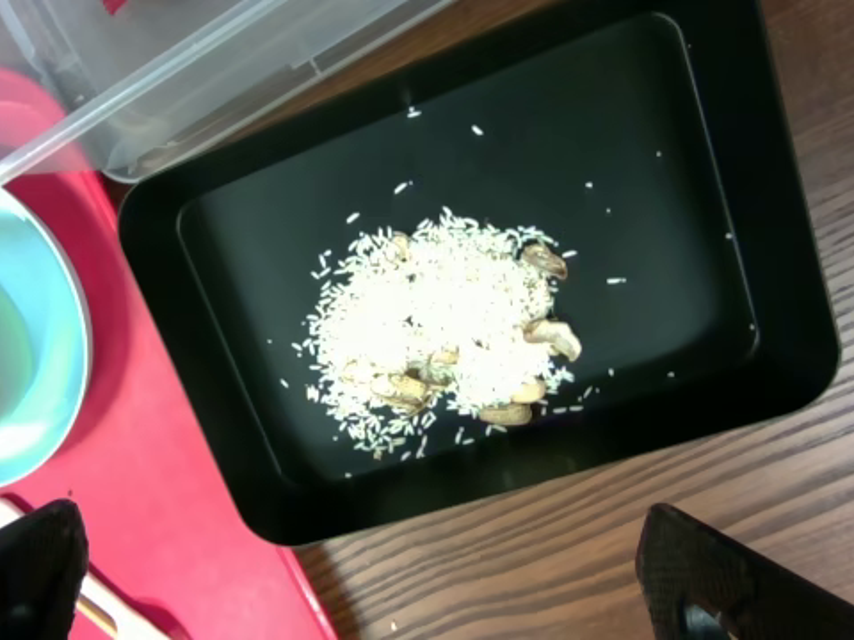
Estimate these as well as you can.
| lateral correction for the black tray at (x=618, y=89) | Right by 11.1 cm. |
| the black tray at (x=618, y=89) z-depth | 25.2 cm. |
